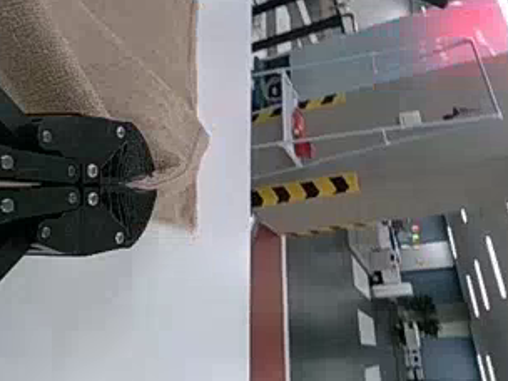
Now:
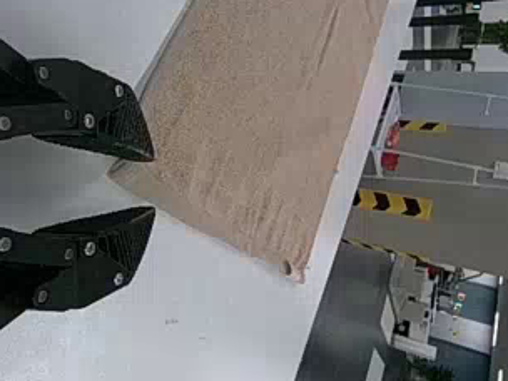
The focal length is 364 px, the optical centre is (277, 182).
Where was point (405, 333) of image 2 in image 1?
[380, 281]
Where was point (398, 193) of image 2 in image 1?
[322, 175]
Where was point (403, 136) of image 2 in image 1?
[307, 117]
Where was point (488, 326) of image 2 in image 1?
[445, 242]
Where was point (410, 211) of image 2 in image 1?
[339, 189]
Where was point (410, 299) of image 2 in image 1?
[373, 251]
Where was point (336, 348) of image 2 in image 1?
[323, 331]
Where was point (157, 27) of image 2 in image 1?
out of view
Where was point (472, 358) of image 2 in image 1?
[441, 275]
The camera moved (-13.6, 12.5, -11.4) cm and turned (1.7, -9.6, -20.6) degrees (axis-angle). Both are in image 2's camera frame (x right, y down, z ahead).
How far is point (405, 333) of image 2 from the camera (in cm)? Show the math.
Same point in image 1: (380, 281)
Lens distortion: small
Without the rotation = (380, 281) rotated by (-1.7, 9.6, 20.6) degrees = (402, 342)
Shift in y = 342 − 333 = 9 px, too small to triangulate
Depth ≈ 853.4 cm
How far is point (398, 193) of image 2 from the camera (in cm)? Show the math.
Same point in image 1: (322, 175)
Lens distortion: small
Without the rotation = (322, 175) rotated by (-1.7, 9.6, 20.6) degrees = (382, 214)
Shift in y = 214 − 193 = 21 px
Pixels from centre = 214 − 182 = 32 px
Depth = (focal length × move down − pixels from centre × move ahead) / shift = (364 × 12.5 − 32 × (-11.4)) / 21 = (4550 − (-364.8)) / 21 = 4914.8 / 21 = 234.0 cm
